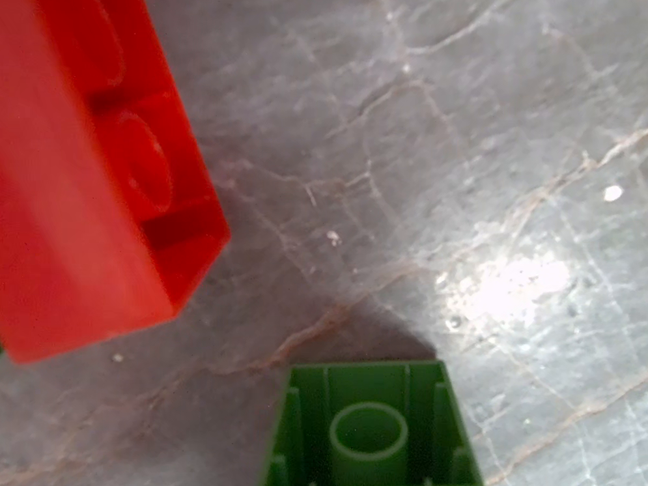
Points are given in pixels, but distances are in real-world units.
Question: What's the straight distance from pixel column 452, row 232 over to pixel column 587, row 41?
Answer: 38 millimeters

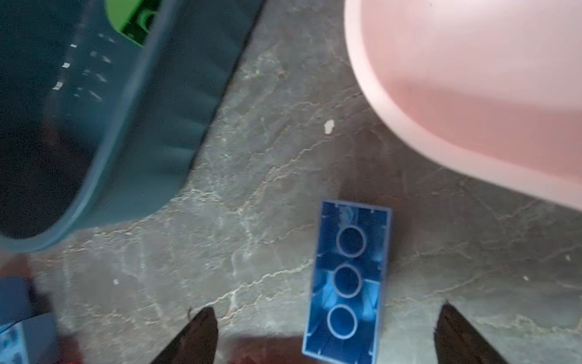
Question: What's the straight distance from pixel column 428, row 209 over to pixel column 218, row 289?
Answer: 125 millimeters

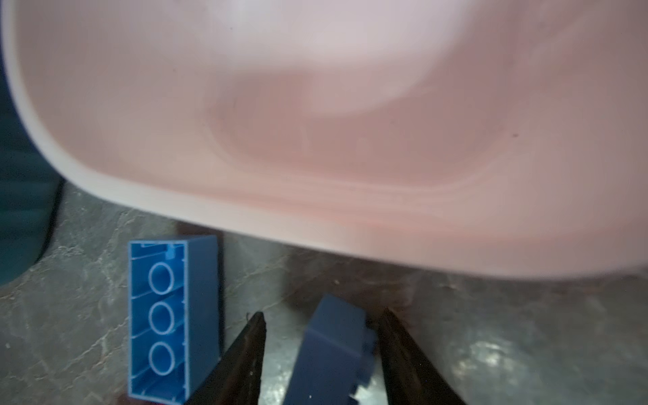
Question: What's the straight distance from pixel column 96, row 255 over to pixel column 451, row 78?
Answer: 209 millimeters

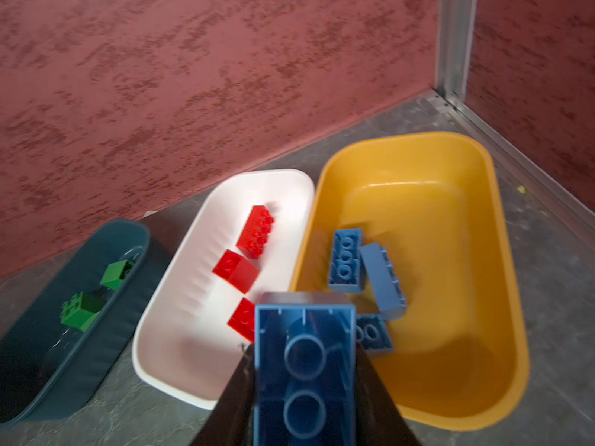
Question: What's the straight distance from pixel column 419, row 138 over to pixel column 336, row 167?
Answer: 95 millimeters

